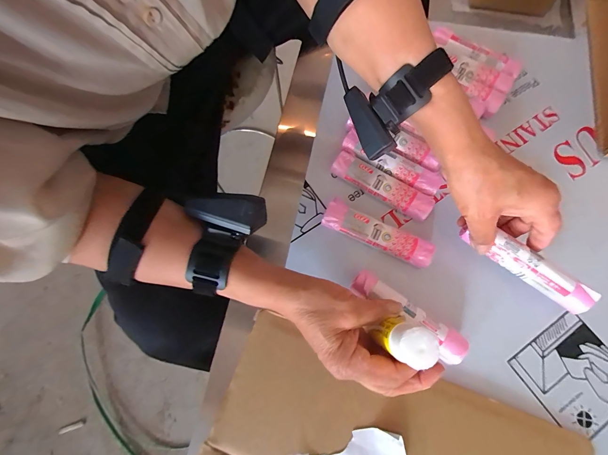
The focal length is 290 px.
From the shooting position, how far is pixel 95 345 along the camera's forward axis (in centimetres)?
70.2

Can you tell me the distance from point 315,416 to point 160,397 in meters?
0.58

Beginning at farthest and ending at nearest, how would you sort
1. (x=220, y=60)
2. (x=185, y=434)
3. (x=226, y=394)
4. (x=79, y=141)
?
1. (x=185, y=434)
2. (x=220, y=60)
3. (x=226, y=394)
4. (x=79, y=141)

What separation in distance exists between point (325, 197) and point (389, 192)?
0.07 metres

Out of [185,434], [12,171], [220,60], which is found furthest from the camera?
[185,434]

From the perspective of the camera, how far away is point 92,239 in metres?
0.23

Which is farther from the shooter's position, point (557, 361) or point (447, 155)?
point (557, 361)

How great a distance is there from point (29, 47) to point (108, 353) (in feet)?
2.48

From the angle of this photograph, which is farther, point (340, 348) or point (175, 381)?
point (175, 381)

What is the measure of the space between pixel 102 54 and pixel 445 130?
0.25 m

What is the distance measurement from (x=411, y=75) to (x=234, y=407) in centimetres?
33.7

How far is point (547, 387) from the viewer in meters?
0.28

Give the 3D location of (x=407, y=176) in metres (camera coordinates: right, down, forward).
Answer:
(0.117, -0.059, 0.330)

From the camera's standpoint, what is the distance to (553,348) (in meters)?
0.30

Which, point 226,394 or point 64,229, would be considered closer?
point 64,229

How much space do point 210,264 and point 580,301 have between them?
0.33 metres

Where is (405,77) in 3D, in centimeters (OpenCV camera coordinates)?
(8.2, -12.1, 23.4)

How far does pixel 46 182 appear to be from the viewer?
198mm

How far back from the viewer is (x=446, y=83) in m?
0.23

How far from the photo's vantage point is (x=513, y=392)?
0.925 ft

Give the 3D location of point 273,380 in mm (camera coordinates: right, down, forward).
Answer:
(-30, 152, 289)

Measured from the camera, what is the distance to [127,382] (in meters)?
0.69

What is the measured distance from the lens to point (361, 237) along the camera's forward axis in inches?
12.38
